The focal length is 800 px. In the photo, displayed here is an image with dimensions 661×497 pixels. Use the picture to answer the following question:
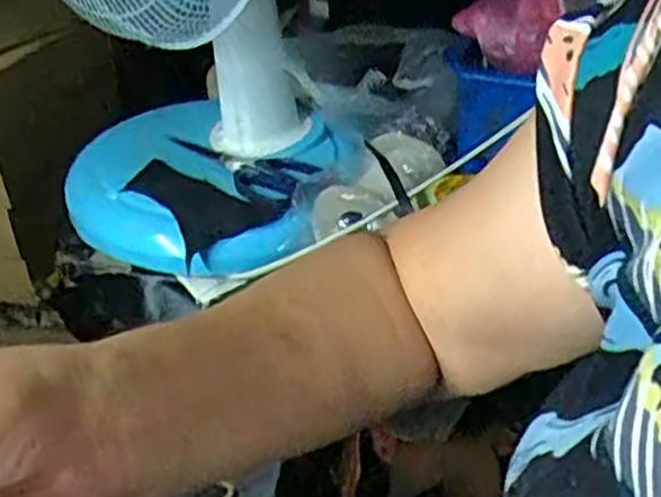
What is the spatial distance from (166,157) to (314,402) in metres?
0.50

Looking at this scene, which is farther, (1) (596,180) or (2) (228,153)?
(2) (228,153)

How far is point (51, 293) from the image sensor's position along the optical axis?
2.480 ft

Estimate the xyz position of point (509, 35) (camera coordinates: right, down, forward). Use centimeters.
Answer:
(15.4, -18.3, 68.4)

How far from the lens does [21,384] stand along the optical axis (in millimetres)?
231

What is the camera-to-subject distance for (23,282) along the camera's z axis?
965 millimetres

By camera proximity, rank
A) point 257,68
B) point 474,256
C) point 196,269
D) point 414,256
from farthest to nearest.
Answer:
point 257,68 → point 196,269 → point 414,256 → point 474,256

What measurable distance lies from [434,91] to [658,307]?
0.53 metres

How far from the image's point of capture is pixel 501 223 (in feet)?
1.09

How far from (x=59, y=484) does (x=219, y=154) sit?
22.29 inches

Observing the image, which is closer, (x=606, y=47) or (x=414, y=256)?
(x=606, y=47)

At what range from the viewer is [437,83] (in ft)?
2.47

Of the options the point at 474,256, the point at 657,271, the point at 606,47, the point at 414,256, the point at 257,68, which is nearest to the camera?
the point at 657,271

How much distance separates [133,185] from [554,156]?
52.2 centimetres

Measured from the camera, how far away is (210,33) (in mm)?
588

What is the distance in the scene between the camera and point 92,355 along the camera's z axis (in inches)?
10.15

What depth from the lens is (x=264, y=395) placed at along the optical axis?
0.30 meters

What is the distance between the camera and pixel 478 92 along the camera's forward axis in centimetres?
68.1

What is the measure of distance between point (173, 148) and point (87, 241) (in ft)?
0.47

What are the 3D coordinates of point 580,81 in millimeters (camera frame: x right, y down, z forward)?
(86, -57, 273)

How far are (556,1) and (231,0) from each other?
27.9cm

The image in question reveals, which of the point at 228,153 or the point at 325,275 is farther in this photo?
the point at 228,153

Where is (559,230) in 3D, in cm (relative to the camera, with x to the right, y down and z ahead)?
(8.1, -0.6, 28.3)
